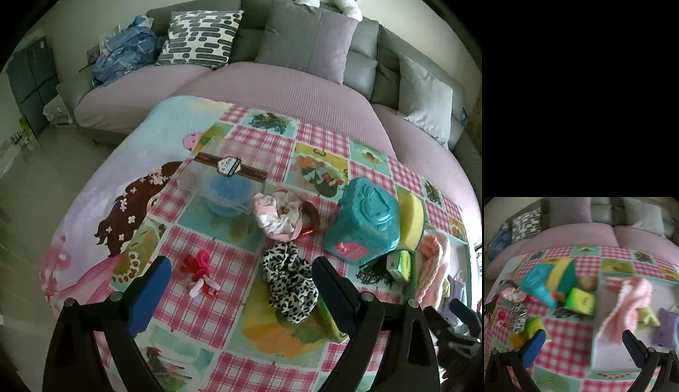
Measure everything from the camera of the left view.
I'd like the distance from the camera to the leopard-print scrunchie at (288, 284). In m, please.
0.183
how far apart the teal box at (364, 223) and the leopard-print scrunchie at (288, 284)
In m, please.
0.102
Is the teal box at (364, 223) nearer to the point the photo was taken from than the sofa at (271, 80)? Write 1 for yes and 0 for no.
1
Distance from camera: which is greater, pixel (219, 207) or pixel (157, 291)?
pixel (219, 207)
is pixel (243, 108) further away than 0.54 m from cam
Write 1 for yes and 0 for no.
0
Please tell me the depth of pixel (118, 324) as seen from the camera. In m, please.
0.050
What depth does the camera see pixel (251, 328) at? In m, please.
0.177
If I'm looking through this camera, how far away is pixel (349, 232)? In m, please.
0.168
